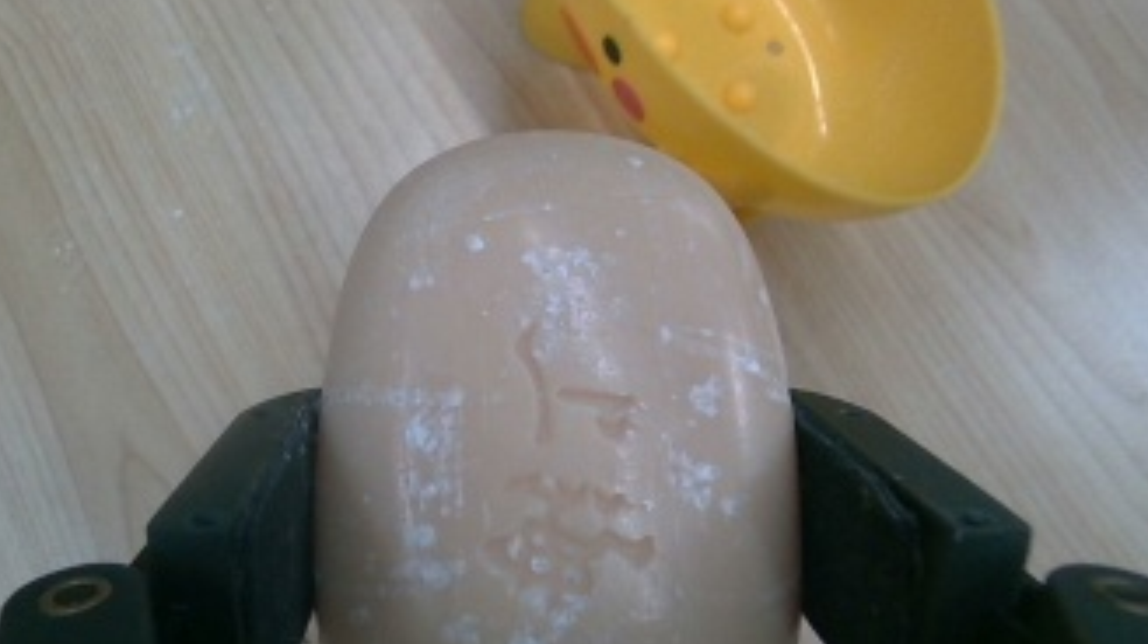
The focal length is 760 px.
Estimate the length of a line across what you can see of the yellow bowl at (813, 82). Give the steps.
Real size ~ 7.1 cm
Opposite edges: (617, 103), (999, 103)
Size in pixels = 999 - 617 = 382 px
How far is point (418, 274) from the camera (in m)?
0.09
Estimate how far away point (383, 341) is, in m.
0.08
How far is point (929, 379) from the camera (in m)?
0.19
